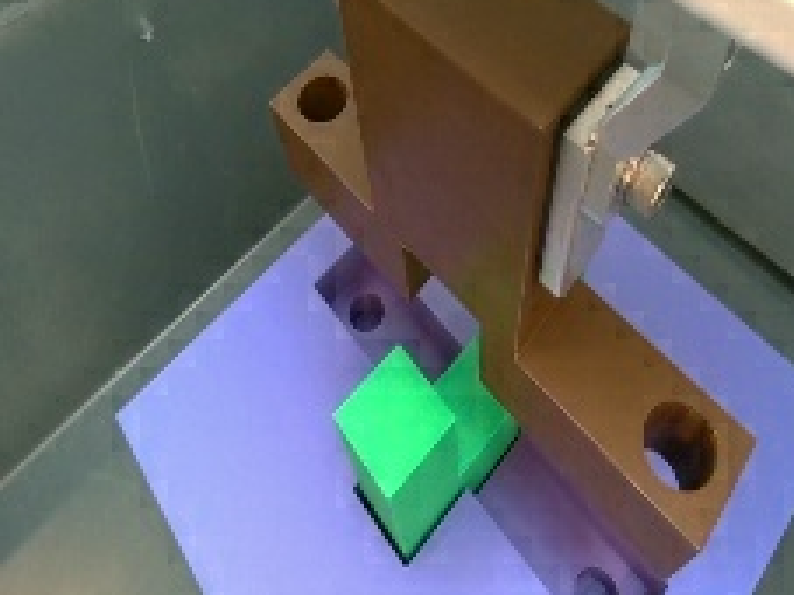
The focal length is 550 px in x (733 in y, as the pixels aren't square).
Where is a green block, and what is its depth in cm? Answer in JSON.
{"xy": [400, 439], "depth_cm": 18.0}
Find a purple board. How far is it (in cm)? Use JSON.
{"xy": [239, 442], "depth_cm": 23.7}
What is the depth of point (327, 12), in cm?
33.2
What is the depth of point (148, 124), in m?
0.285
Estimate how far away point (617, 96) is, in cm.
10.6
